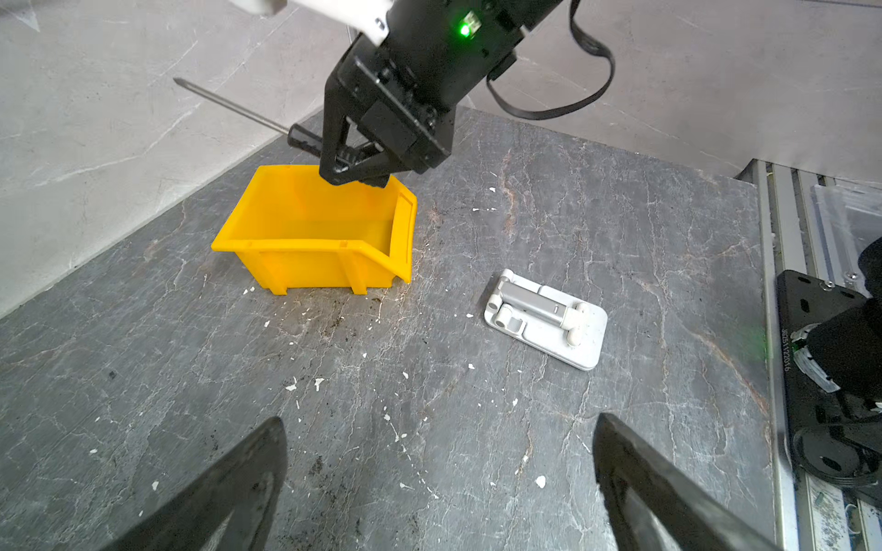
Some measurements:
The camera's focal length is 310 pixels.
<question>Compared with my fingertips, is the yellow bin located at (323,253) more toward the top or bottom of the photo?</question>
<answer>top</answer>
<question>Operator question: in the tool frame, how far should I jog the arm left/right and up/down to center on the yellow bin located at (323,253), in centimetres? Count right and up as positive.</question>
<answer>[-10.8, -3.7]</answer>
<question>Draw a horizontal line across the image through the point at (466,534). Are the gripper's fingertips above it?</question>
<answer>yes</answer>
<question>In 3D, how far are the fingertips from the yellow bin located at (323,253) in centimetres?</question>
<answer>23.5</answer>
